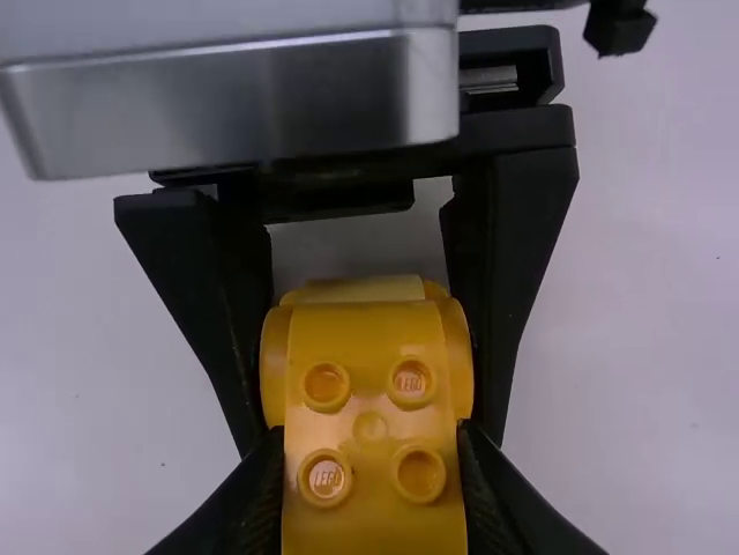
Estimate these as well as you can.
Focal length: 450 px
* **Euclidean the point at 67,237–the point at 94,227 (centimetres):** 1
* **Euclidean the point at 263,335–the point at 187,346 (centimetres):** 6
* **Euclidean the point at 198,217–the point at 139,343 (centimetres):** 8
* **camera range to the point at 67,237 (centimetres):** 17
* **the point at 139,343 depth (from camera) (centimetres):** 15
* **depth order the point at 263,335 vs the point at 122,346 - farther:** point at 122,346
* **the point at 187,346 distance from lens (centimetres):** 15
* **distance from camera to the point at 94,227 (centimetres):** 17
